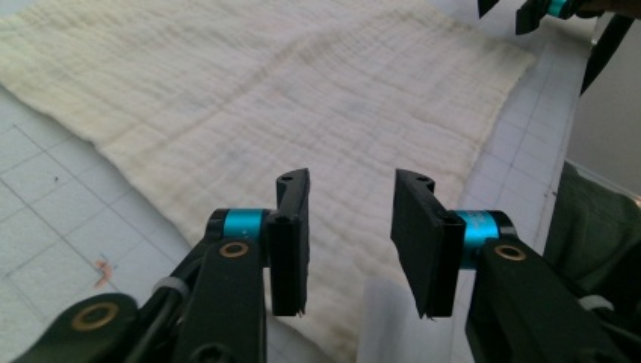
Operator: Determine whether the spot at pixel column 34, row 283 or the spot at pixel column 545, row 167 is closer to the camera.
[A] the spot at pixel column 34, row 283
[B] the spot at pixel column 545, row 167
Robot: [A]
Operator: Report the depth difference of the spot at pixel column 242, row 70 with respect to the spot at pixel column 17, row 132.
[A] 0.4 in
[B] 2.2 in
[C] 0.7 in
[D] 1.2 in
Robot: [B]
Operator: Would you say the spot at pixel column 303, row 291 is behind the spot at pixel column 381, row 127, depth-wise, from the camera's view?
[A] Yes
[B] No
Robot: [B]
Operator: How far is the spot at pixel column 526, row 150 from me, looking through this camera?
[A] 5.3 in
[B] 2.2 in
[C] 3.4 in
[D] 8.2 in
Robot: [D]
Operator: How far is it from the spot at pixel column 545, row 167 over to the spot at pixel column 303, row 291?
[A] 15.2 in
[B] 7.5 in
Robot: [B]
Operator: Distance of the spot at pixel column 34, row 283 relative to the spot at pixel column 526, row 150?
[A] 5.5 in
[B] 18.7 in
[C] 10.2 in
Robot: [C]
